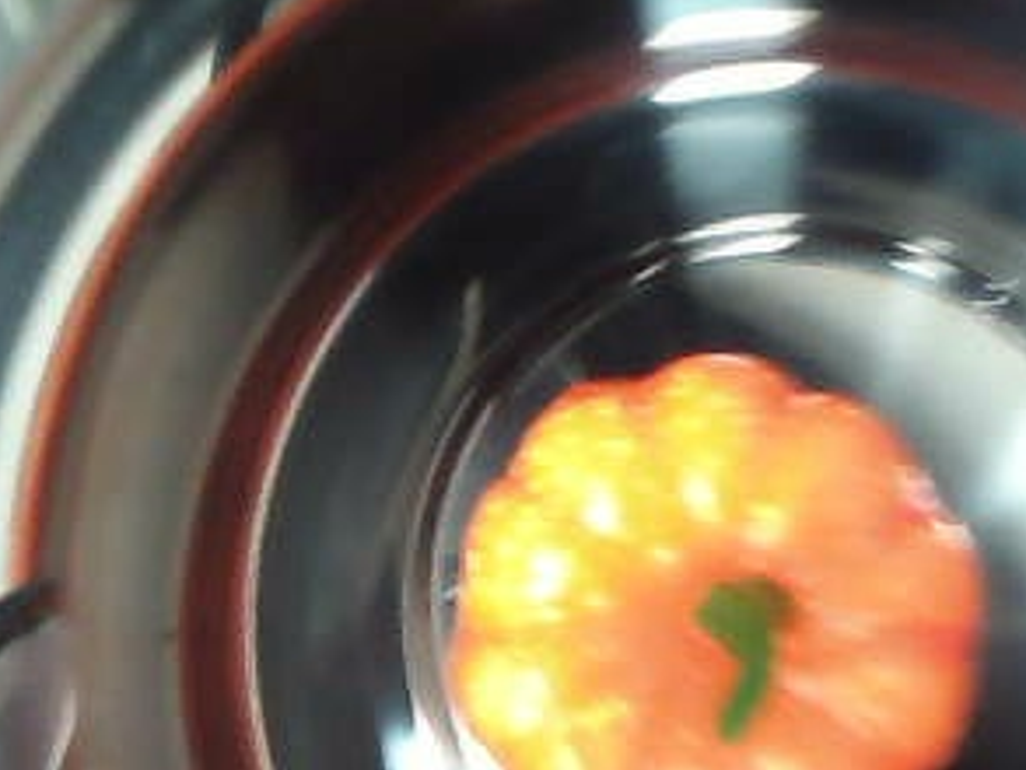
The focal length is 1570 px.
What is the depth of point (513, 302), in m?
0.268
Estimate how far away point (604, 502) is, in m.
0.210
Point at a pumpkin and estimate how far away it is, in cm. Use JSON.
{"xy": [723, 631], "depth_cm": 20.2}
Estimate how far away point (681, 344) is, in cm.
28.2
